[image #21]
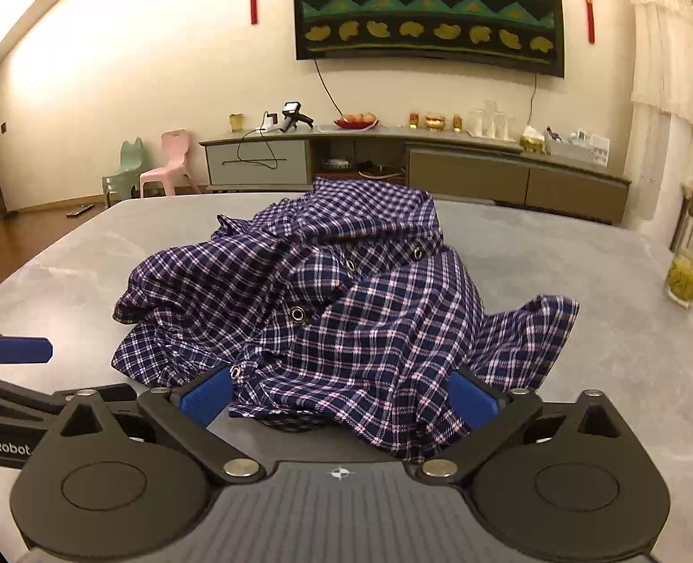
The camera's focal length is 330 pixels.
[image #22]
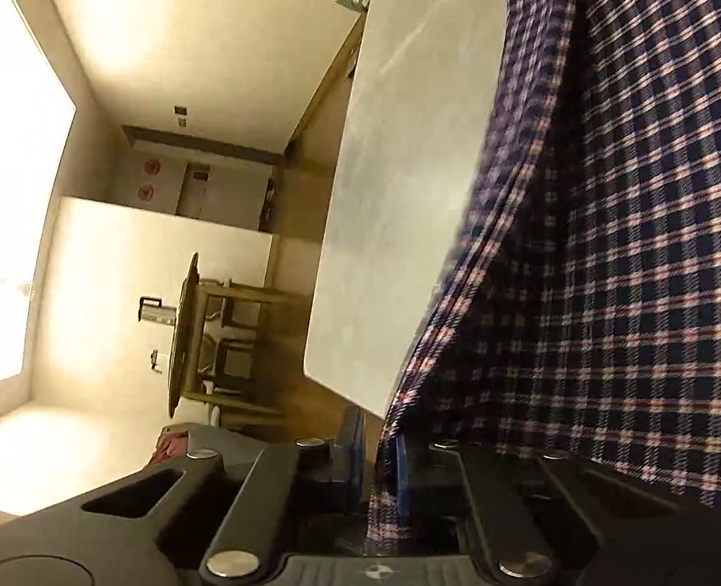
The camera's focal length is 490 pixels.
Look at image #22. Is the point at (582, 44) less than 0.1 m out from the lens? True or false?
false
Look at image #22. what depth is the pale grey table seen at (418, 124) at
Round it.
~0.47 m
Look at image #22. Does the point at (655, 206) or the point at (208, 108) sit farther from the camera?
the point at (208, 108)
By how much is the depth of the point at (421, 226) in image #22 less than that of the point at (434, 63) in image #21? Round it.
1.08 m
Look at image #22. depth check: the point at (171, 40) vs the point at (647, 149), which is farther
the point at (171, 40)
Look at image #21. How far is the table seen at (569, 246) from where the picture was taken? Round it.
~0.43 m
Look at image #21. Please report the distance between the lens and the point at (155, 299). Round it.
~0.25 m
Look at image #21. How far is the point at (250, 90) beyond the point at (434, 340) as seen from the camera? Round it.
~1.60 m
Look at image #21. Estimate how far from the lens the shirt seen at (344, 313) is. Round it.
~0.22 m
